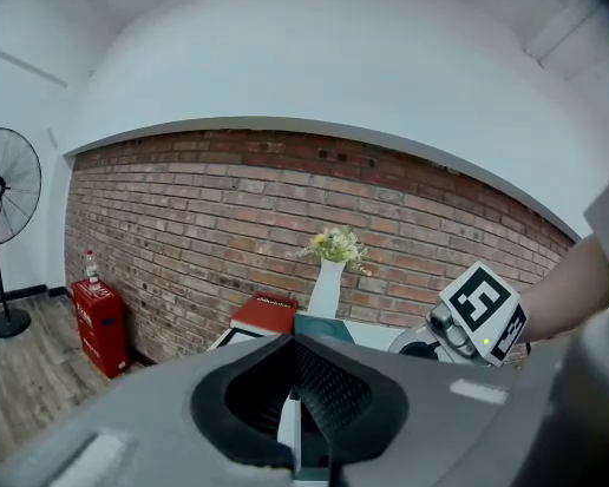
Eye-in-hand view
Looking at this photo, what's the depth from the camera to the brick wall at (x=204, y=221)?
707 millimeters.
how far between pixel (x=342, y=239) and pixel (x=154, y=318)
1073 millimeters.
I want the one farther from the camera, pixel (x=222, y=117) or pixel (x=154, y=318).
Pixel (x=154, y=318).
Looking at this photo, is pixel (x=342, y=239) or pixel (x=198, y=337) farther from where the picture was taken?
Pixel (x=198, y=337).
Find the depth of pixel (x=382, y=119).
506 millimeters.
